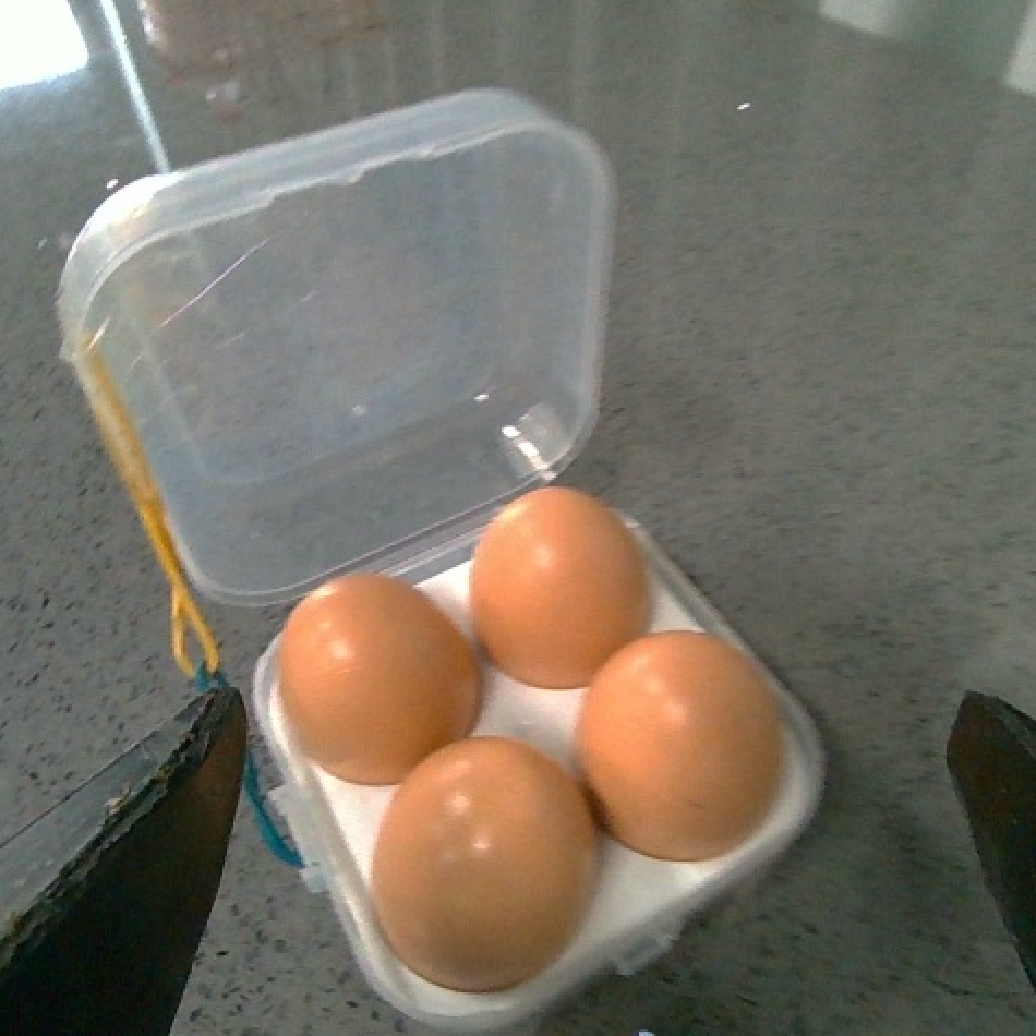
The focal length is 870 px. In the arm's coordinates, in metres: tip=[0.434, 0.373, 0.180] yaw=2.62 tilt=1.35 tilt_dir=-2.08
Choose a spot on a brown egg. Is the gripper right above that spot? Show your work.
Brown egg: pixel (480, 858)
Going straight down, the gripper lands at: (583, 979)
Gap right in the image ≈ -0.017 m
Gap up in the image ≈ 0.011 m
Image right, in the arm's axes = (cos(yaw), sin(yaw)) = (cos(2.62), sin(2.62)) = (-0.867, 0.498)
Image up, in the arm's axes = (-sin(yaw), cos(yaw)) = (-0.498, -0.867)
Move = gap right × image right + gap up × image up = -0.017 × (-0.867, 0.498) + 0.011 × (-0.498, -0.867) = (0.009, -0.018) m
New position = tip + move = (0.434, 0.373) + (0.009, -0.018) = (0.443, 0.355) m
Length of the move = √(0.009² + (-0.018)²) = 0.02012 m
Lined up (within 0.02 m)? 0.02012 ≥ 0.02, so no
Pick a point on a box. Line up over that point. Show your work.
Box: pixel (786, 797)
Going straight down, the gripper lands at: (583, 979)
Gap right in the image ≈ 0.042 m
Gap up in the image ≈ 0.032 m
Image right, in the arm's axes = (cos(yaw), sin(yaw)) = (cos(2.62), sin(2.62)) = (-0.867, 0.498)
Image up, in the arm's axes = (-sin(yaw), cos(yaw)) = (-0.498, -0.867)
Move = gap right × image right + gap up × image up = 0.042 × (-0.867, 0.498) + 0.032 × (-0.498, -0.867) = (-0.052, -0.007) m
New position = tip + move = (0.434, 0.373) + (-0.052, -0.007) = (0.382, 0.366) m
Length of the move = √((-0.052)² + (-0.007)²) = 0.052 m
Lined up before moving (within 0.02 m)? 0.052 ≥ 0.02, so no
